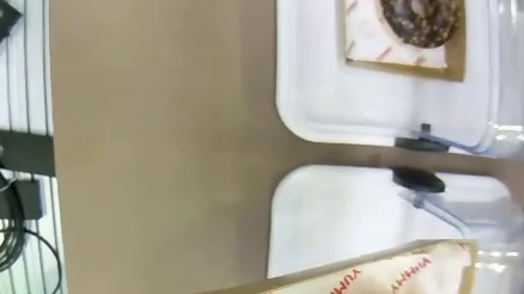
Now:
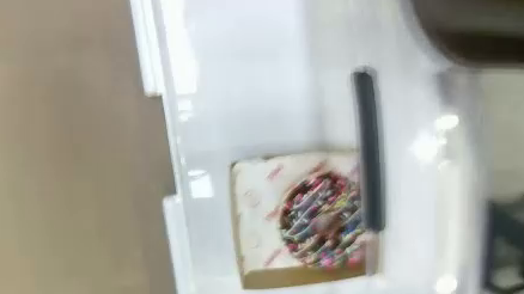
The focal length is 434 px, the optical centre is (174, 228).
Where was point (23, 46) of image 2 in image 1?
[162, 248]
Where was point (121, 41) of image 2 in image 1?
[250, 264]
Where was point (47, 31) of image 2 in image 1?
[186, 241]
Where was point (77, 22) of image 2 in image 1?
[215, 240]
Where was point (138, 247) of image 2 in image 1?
out of view
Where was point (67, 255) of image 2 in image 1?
out of view
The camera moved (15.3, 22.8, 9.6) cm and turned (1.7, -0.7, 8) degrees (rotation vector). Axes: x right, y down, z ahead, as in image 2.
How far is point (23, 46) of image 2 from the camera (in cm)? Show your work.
Same point in image 1: (162, 248)
Lens distortion: too large to triangulate
Depth: about 40.3 cm
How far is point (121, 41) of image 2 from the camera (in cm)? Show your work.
Same point in image 1: (250, 264)
Lens distortion: too large to triangulate
Depth: about 39.7 cm
